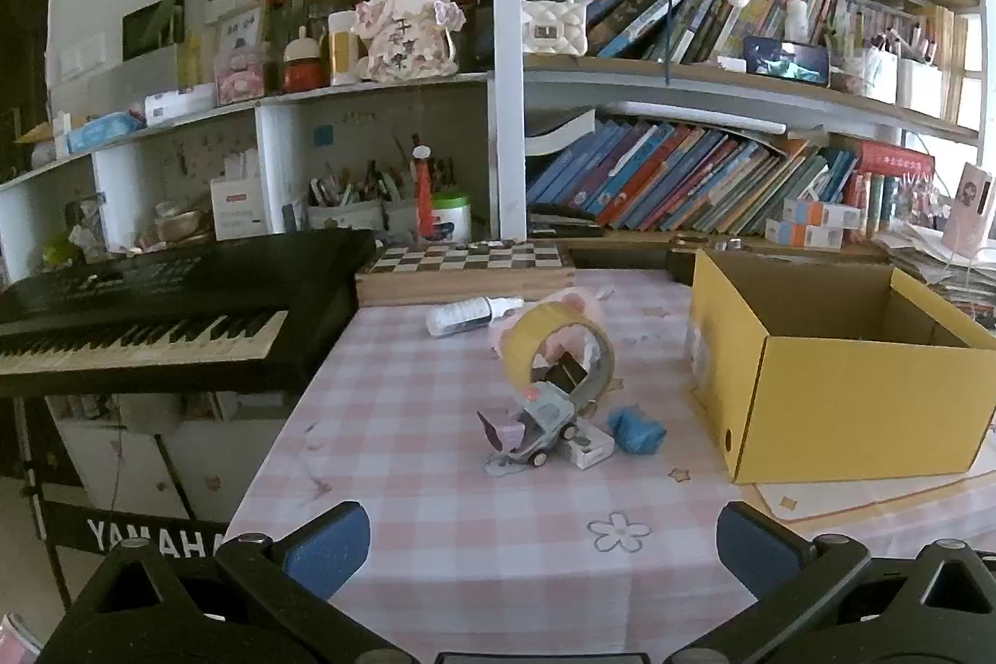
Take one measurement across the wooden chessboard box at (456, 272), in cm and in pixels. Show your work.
True size ≈ 28.0 cm
Edges: (357, 277), (574, 267)
Size in pixels = √((574 − 357)² + (277 − 267)²) = 217 px
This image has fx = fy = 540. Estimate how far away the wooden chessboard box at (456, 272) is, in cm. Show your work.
Distance from the camera = focal length × true size ÷ size in pixels = 540 × 28.0 ÷ 217 = 69.7 cm
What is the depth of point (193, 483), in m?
1.06
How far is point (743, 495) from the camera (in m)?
0.36
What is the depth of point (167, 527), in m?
0.80
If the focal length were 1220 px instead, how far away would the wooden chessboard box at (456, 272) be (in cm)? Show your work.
Distance from the camera = focal length × true size ÷ size in pixels = 1220 × 28.0 ÷ 217 = 157.4 cm
